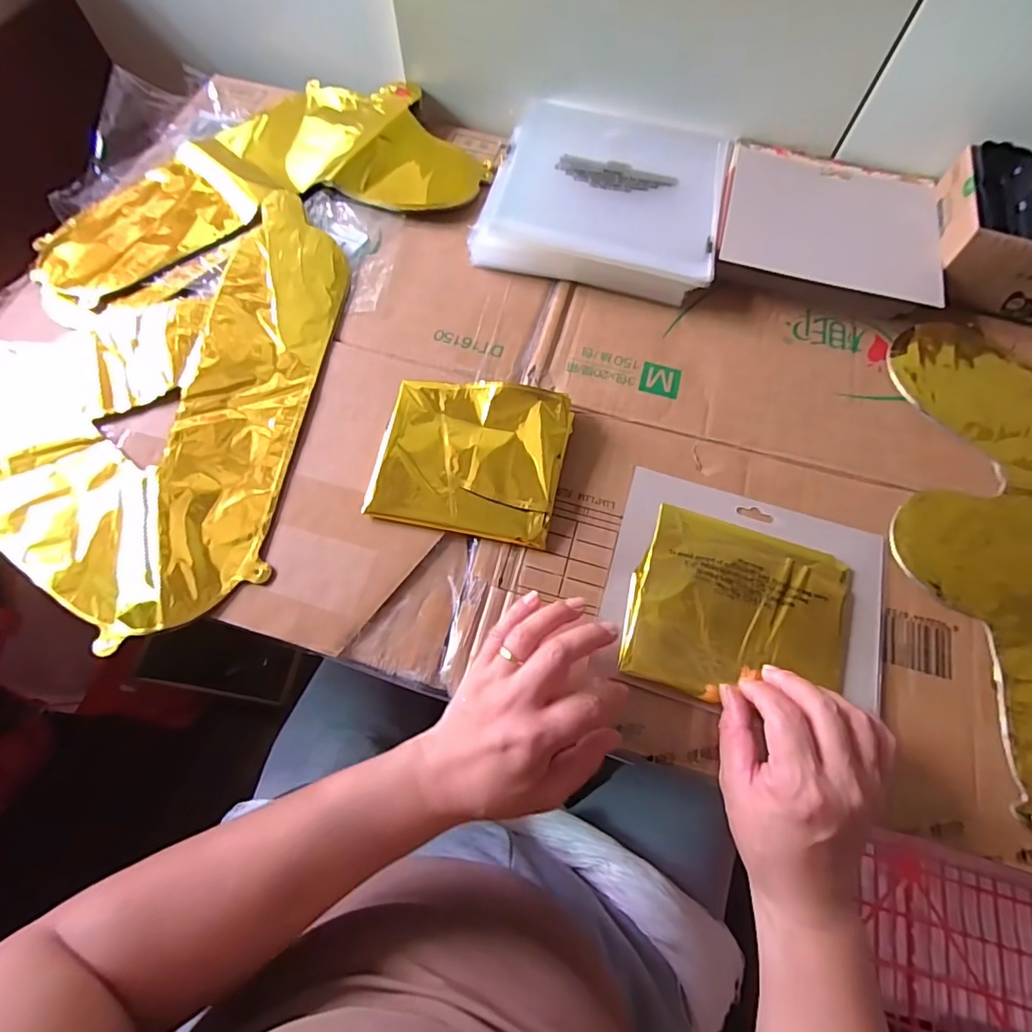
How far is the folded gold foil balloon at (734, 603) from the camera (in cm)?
37.2
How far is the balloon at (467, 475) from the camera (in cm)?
40.5
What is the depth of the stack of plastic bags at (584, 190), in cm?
52.0
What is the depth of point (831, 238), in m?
0.49
